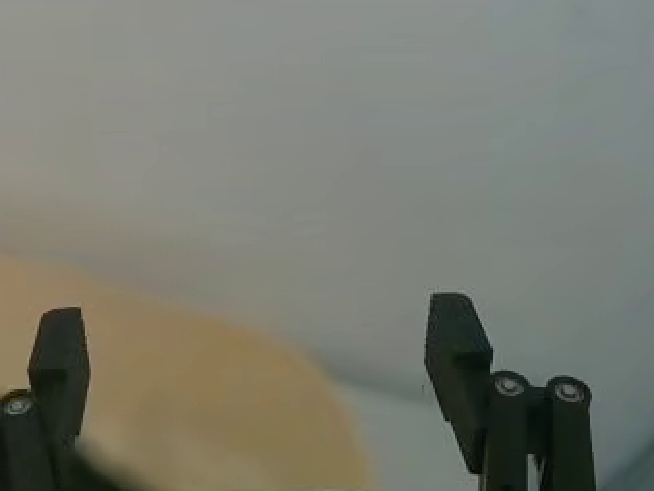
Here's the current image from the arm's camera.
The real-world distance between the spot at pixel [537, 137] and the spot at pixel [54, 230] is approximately 229 mm.
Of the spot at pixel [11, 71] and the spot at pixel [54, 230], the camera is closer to the spot at pixel [11, 71].
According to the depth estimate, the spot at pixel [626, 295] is 369 mm from the camera.
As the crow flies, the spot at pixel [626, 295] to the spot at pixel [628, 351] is 38 mm.
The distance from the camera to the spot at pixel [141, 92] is 327 mm.
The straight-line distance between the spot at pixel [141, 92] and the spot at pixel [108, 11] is 40 mm.
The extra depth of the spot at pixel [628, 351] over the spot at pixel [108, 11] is 97 mm.
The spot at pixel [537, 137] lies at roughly 313 mm from the camera.
